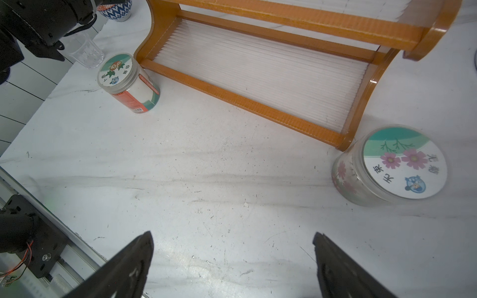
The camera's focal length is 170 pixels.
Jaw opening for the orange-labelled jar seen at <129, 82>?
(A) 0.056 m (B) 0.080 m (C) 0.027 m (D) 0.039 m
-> B
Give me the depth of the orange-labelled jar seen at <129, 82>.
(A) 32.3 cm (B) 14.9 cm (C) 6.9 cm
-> A
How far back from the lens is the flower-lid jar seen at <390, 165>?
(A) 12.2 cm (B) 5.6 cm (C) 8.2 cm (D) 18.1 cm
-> D
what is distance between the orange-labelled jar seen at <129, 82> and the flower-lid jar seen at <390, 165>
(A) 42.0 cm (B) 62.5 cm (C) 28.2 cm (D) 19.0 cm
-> A
